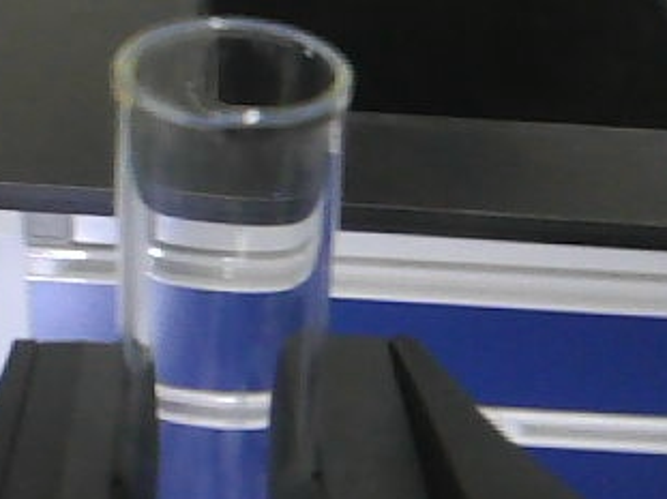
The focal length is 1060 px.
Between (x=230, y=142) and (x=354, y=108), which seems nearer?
(x=230, y=142)

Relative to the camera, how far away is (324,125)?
0.107m

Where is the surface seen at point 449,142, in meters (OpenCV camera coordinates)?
(0.093, -0.087, 0.870)

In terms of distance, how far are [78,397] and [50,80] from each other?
811 millimetres

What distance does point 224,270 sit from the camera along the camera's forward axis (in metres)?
0.104

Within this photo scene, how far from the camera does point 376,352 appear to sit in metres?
0.118

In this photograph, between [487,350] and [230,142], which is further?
[487,350]

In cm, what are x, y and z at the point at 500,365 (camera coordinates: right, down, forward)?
(13.4, 9.3, 90.7)

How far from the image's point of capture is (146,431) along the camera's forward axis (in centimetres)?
10.6

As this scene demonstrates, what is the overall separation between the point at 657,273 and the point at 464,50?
51.6cm

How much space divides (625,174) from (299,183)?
2.587 ft

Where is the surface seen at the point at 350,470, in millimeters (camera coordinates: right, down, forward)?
(1, 20, 99)

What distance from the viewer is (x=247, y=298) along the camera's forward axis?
105mm

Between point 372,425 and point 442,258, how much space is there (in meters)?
0.729

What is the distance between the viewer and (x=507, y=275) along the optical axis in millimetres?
852

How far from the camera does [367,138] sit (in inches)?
33.80

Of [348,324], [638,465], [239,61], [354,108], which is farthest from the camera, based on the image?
[354,108]

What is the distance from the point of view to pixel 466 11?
126.7 cm

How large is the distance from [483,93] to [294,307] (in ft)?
4.118

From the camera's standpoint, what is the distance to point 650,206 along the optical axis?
82.4cm

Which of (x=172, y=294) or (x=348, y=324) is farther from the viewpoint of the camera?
(x=348, y=324)

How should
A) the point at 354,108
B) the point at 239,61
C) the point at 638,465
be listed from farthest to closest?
the point at 354,108 > the point at 638,465 > the point at 239,61

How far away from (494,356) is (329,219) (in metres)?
0.804
